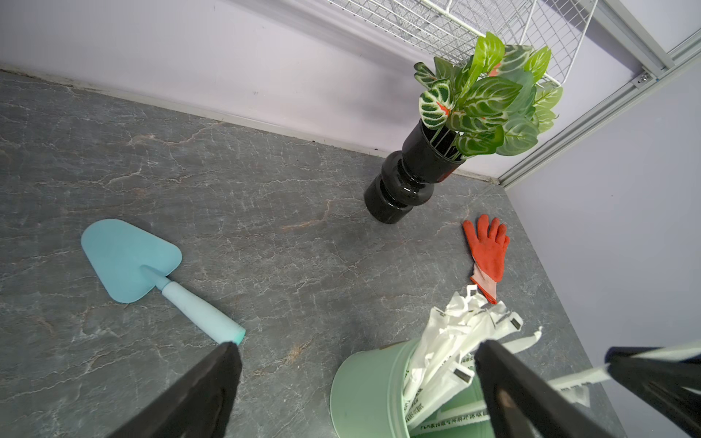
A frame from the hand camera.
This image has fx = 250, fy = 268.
Query: Rotate the picture so its right edge becomes the top. Is the black vase now above or below the teal trowel?
1: above 2: below
Result: 1: above
Query: In the camera's image, would moving the mint-green cup straight to the right head it toward the teal trowel?
1: yes 2: no
Result: 2: no
Query: If the black vase and the mint-green cup were towed in a line straight toward the camera, would the black vase be in front?
1: yes 2: no
Result: 2: no
Query: Rotating the picture 90 degrees counterclockwise, which would sit farther left, the teal trowel or the mint-green cup?
1: the mint-green cup 2: the teal trowel
Result: 2: the teal trowel
Query: To separate the black vase from the gripper, is it good advice to move the black vase toward the camera image's right?
1: yes 2: no
Result: 1: yes
